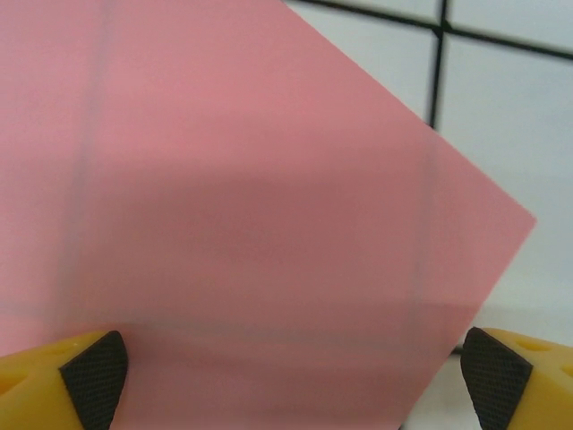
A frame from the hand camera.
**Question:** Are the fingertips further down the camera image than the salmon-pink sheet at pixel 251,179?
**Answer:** Yes.

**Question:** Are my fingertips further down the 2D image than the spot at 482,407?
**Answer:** No.

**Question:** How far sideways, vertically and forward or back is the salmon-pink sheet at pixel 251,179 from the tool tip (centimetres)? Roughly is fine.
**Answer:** 1 cm to the left, 4 cm up and 3 cm forward, gripper frame.

